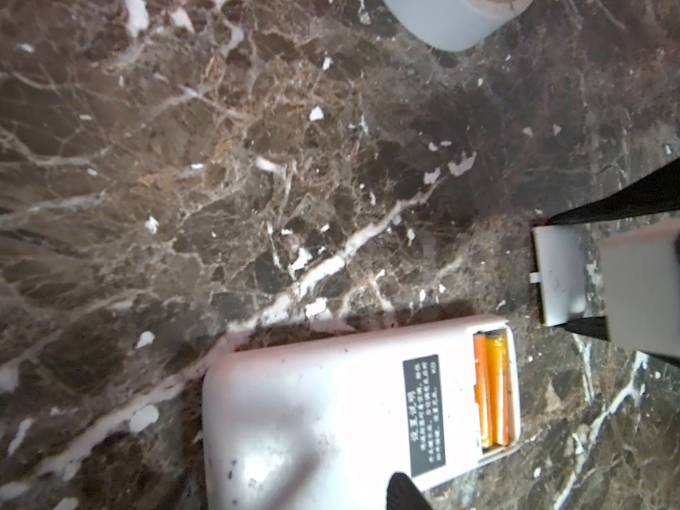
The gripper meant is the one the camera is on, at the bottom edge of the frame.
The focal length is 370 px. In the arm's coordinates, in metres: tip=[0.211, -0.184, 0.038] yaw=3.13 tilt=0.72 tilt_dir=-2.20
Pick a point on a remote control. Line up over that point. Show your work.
Remote control: at (316, 420)
Going straight down, the gripper lands at: (270, 482)
Offset right in the picture ≈ 0.015 m
Offset up in the picture ≈ 0.014 m
Picture right, in the arm's axes = (cos(yaw), sin(yaw)) = (cos(3.13), sin(3.13)) = (-1.000, 0.012)
Picture up, in the arm's axes = (-sin(yaw), cos(yaw)) = (-0.012, -1.000)
Move = offset right × picture right + offset up × picture up = 0.015 × (-1.000, 0.012) + 0.014 × (-0.012, -1.000) = (-0.015, -0.014) m
Target = tip + move = (0.211, -0.184) + (-0.015, -0.014) = (0.196, -0.198) m
Distance to move = √((-0.015)² + (-0.014)²) = 0.021 m
Lined up before moving (within 0.02 m)? 0.021 ≥ 0.02, so no
